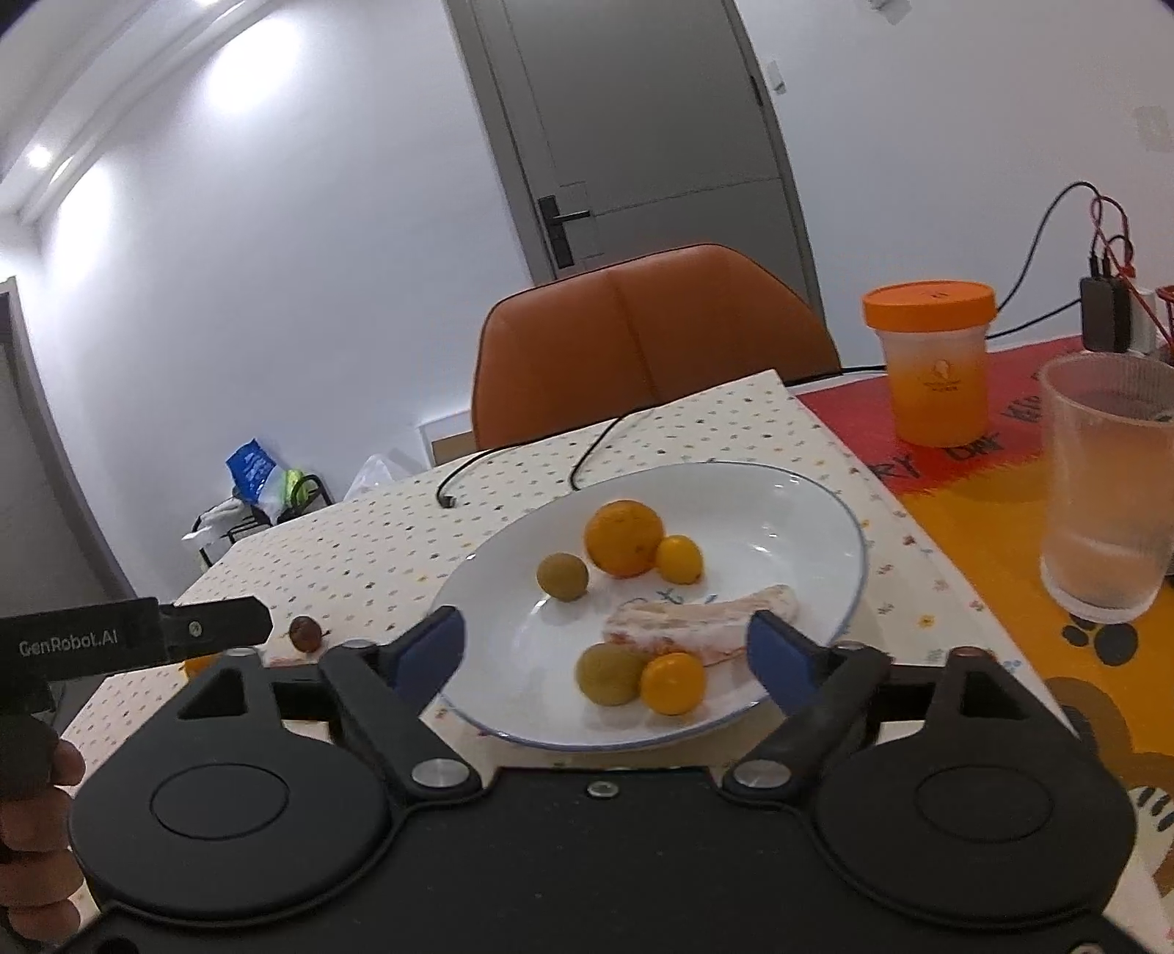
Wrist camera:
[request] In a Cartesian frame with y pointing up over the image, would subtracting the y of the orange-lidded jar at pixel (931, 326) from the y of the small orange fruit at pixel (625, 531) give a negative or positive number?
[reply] negative
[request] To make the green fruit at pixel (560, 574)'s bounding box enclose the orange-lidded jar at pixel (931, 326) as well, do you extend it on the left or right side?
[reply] right
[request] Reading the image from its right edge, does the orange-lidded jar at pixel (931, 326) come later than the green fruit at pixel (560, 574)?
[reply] no
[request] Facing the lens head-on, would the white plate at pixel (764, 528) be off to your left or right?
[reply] left
